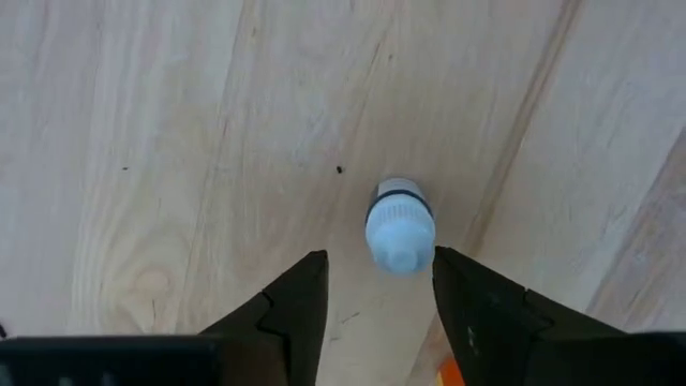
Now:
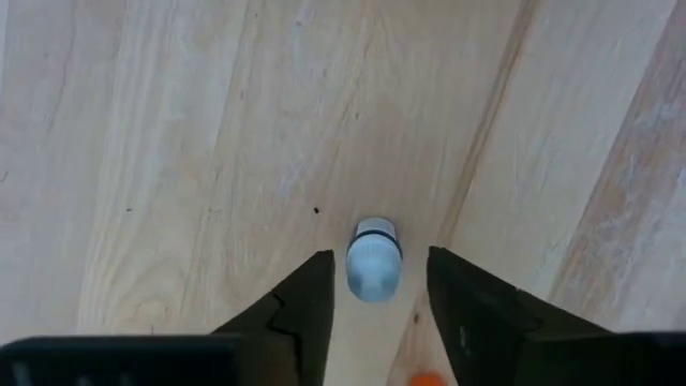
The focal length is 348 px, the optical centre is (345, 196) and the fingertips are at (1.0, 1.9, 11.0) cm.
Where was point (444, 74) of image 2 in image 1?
[497, 6]
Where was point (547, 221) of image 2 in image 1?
[611, 185]
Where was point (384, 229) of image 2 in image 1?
[411, 190]
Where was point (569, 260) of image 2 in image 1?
[635, 231]
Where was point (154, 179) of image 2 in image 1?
[153, 132]
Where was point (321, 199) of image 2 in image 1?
[344, 157]
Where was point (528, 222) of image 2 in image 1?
[589, 186]
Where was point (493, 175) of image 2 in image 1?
[550, 128]
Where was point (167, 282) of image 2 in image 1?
[170, 250]
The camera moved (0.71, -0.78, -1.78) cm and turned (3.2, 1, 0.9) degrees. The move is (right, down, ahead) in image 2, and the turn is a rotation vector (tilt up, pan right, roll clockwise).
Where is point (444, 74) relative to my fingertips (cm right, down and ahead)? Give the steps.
Same point in image 1: (497, 6)
Lens distortion: small
Corrected for the turn = (497, 6) rotated by (-3.2, -1, -0.9) degrees = (483, 30)
Shift in y = 30 − 74 = -44 px
Pixels from centre = 30 − 196 = -166 px
Depth = (focal length × move down − pixels from centre × move ahead) / shift = (348 × (-0.78) − (-166) × (-1.78)) / (-44) = (-271.44 − 295.48) / (-44) = -566.92 / (-44) = 12.9 cm
Right of the camera = (x − centre x) × depth / focal length = (444 − 345) × 12.9 / 348 = 3.7 cm
Down from the camera = (y − centre y) × depth / focal length = (74 − 196) × 12.9 / 348 = -4.5 cm
Offset = (right, down, depth) − fingertips = (3.7, -4.5, 12.9) − (1.0, 1.9, 11.0) = (2.7, -6.4, 1.9) cm
Is that point where the fingertips would close? no
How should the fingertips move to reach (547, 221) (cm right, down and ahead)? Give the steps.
Same point in image 1: (611, 185)
Lens distortion: small
Corrected for the turn = (611, 185) rotated by (-3.2, -1, -0.9) degrees = (601, 200)
Shift in x = 601 − 547 = 54 px
Pixels from centre = 601 − 345 = 256 px
Depth = (focal length × move right − pixels from centre × move ahead) / shift = (348 × 0.71 − 256 × (-1.78)) / 54 = (247.08 − (-455.68)) / 54 = 702.76 / 54 = 13.0 cm
Right of the camera = (x − centre x) × depth / focal length = (547 − 345) × 13.0 / 348 = 7.5 cm
Down from the camera = (y − centre y) × depth / focal length = (221 − 196) × 13.0 / 348 = 0.9 cm
Offset = (right, down, depth) − fingertips = (7.5, 0.9, 13.0) − (1.0, 1.9, 11.0) = (6.5, -1.0, 2.0) cm
Is that point where the fingertips would close? no
